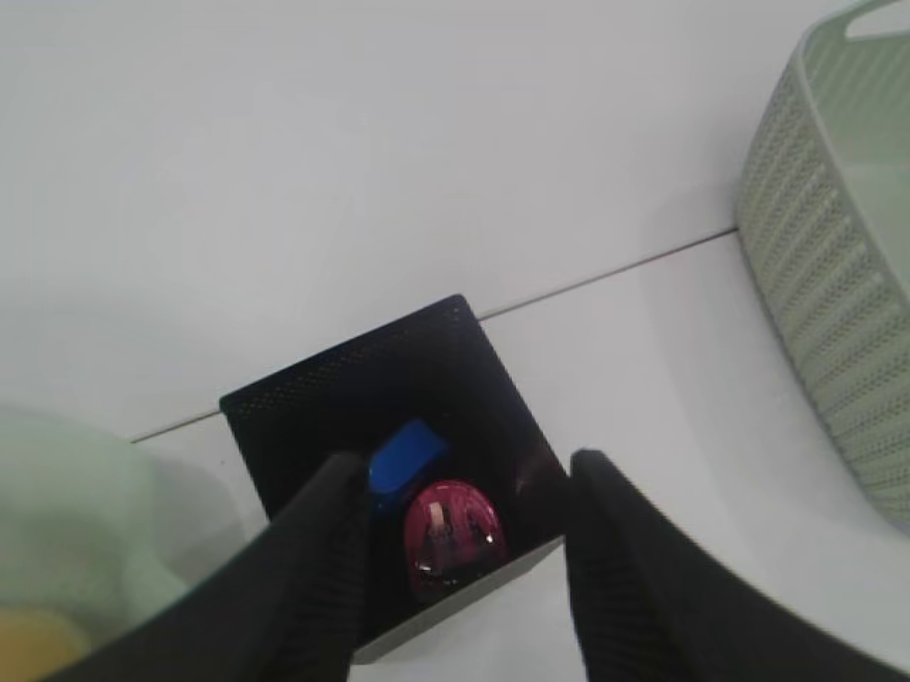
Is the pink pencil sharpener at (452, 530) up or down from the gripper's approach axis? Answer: down
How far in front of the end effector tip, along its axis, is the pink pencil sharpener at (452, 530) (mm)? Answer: 42 mm
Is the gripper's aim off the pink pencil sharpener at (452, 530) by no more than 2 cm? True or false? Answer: false
